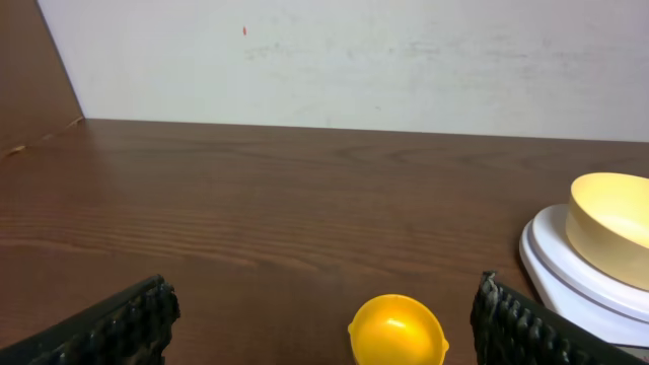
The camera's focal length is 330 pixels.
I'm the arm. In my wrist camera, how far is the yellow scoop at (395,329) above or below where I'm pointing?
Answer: Down 0.147 m.
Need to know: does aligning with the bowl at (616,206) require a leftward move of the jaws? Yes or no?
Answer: No.
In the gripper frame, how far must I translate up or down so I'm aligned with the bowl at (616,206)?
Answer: Down 0.087 m.
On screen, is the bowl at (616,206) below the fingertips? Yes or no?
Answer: No.
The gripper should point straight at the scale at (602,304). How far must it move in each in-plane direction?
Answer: Right 0.213 m; down 0.123 m.
